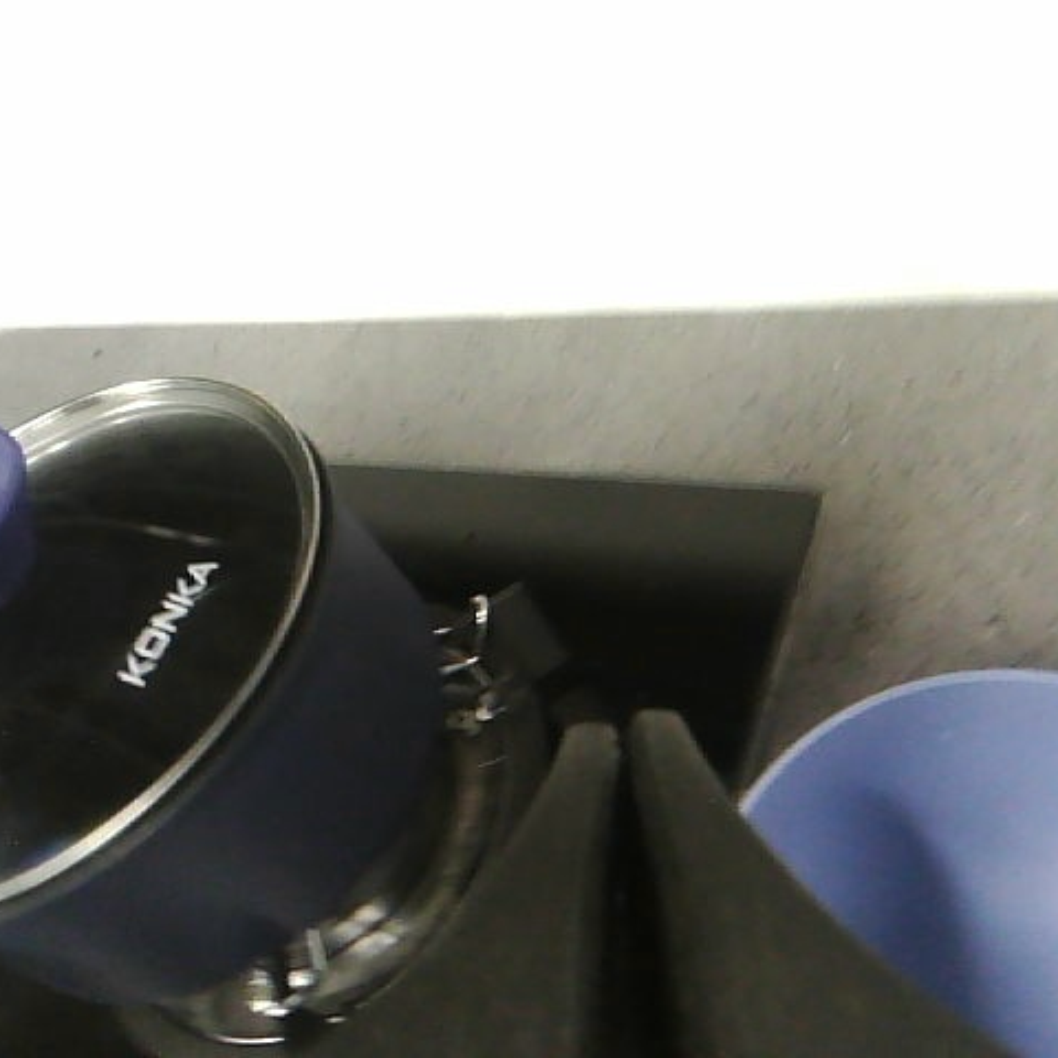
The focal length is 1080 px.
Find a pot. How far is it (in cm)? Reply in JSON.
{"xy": [181, 706], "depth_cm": 25.5}
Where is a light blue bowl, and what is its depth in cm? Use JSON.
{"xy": [1048, 843], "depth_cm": 29.7}
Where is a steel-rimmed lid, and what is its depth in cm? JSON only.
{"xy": [69, 706], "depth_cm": 25.9}
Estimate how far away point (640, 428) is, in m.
0.489
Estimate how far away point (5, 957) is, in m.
0.261
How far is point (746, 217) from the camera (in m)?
0.491
